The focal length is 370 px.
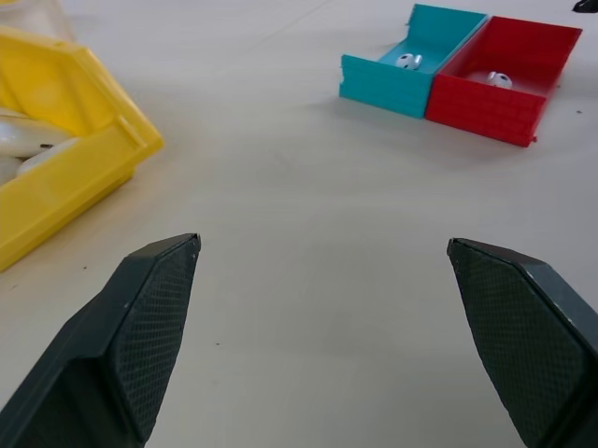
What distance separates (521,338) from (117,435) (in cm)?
7.5

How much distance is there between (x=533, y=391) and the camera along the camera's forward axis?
0.07 metres

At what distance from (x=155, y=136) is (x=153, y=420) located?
194 mm

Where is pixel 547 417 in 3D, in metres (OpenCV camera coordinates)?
(0.043, 0.033, 0.062)

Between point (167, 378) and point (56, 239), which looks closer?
point (167, 378)

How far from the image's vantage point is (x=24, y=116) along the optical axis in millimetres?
255

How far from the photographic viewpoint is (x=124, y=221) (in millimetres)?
220

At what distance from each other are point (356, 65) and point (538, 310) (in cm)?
25.5

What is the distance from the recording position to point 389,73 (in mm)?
266

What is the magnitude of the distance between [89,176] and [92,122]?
51 millimetres

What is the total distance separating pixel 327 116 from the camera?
0.29m

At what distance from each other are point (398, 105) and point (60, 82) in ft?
0.78

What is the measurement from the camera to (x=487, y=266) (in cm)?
8.3

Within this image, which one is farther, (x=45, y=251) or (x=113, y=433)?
(x=45, y=251)

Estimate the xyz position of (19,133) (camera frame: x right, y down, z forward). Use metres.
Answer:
(-0.180, -0.062, 0.233)

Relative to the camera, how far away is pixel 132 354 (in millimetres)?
62

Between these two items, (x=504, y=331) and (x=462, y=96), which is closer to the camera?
(x=504, y=331)

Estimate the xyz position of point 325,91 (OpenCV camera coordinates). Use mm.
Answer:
(24, -120, 315)

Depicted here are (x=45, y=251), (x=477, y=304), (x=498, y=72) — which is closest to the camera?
(x=477, y=304)

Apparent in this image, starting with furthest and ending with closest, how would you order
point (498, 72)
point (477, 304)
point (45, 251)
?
point (498, 72), point (45, 251), point (477, 304)

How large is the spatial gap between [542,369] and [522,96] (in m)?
0.22

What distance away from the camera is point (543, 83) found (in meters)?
0.29

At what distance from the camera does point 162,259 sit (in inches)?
2.98
